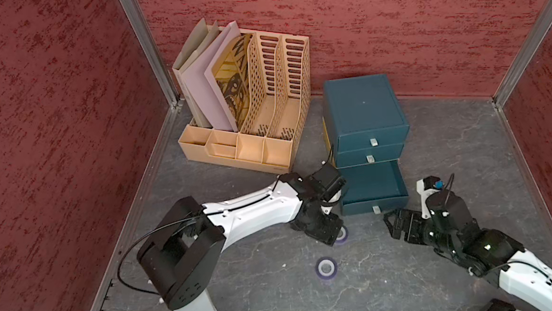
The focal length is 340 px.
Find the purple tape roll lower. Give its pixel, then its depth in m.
(326, 268), 0.857 m
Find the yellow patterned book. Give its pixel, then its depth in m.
(231, 73), 0.987 m
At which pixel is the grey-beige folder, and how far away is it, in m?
(203, 33), 0.968 m
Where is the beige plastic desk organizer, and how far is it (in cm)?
(281, 73), 112.0 cm
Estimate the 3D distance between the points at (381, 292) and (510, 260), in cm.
37.0
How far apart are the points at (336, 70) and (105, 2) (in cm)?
69.0
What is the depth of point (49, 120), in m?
0.702
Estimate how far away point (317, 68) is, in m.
1.175
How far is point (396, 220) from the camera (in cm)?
73.3
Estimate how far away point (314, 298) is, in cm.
81.6
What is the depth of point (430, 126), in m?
1.159
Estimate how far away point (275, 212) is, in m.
0.575
